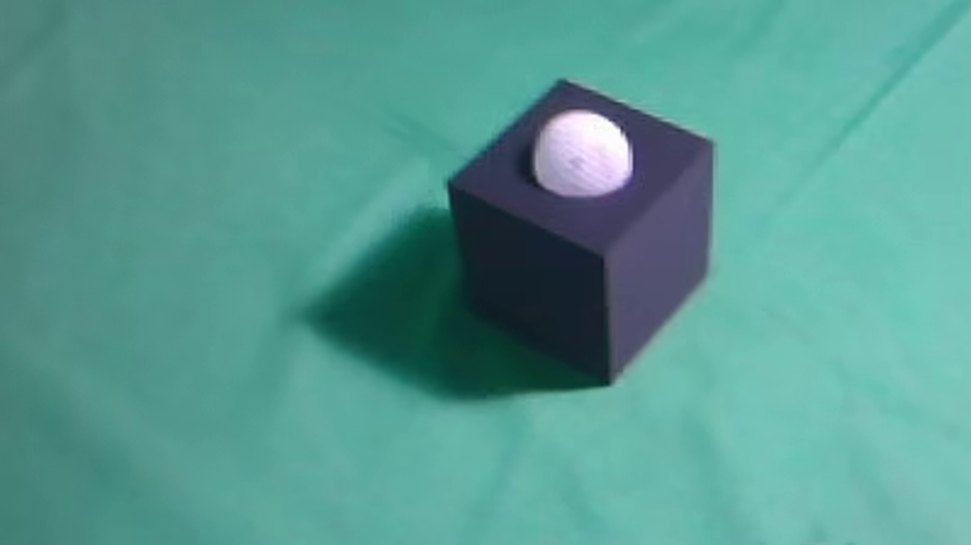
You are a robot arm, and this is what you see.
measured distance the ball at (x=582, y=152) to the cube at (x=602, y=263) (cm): 4.9
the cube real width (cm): 11.8
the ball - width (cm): 4.0
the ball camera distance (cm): 47.7
